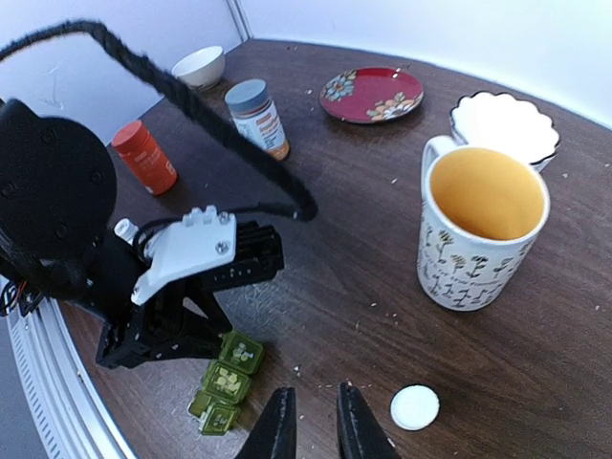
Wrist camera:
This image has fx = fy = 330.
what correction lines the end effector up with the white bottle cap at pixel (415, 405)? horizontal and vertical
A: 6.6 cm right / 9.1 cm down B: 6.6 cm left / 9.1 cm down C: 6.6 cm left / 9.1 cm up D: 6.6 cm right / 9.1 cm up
A
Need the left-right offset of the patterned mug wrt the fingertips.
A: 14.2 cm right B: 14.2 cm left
A
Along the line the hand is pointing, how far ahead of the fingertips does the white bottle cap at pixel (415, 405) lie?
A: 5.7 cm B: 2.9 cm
A
